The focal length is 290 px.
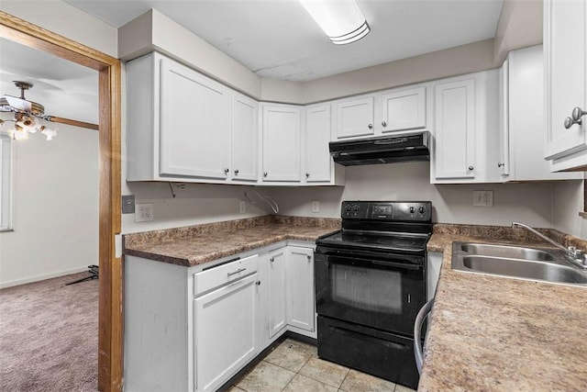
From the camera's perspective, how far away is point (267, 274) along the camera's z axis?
2.09 m

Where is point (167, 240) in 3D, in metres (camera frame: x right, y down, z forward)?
(-0.88, 0.31, 2.01)

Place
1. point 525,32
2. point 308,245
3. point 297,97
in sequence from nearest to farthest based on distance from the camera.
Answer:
point 525,32 → point 308,245 → point 297,97

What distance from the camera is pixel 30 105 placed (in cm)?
288

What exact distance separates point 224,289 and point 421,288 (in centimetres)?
120

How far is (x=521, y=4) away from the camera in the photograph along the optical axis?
52.2 inches

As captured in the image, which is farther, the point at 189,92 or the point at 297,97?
the point at 297,97

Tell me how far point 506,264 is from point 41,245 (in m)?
5.18

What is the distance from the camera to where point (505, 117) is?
1761 millimetres

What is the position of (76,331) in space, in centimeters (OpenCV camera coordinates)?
(-190, 119, 252)

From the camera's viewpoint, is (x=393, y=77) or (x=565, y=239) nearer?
(x=565, y=239)

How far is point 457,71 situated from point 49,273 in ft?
17.5

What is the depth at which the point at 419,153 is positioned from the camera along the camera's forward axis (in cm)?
219

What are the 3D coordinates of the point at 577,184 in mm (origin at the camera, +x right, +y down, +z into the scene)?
(1549, -60, 1567)

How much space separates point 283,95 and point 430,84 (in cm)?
121

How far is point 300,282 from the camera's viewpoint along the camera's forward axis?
2262 millimetres

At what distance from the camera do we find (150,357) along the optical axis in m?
1.65

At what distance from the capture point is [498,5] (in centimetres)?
159

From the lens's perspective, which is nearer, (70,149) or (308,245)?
(308,245)

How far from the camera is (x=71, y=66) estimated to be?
7.88 ft

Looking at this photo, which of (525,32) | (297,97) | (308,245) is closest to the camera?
(525,32)

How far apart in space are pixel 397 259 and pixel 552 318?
1.07 metres

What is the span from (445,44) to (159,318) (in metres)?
2.56
